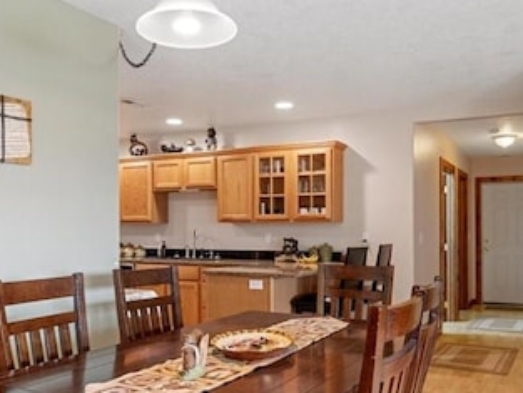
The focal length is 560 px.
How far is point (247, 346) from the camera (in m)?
2.131
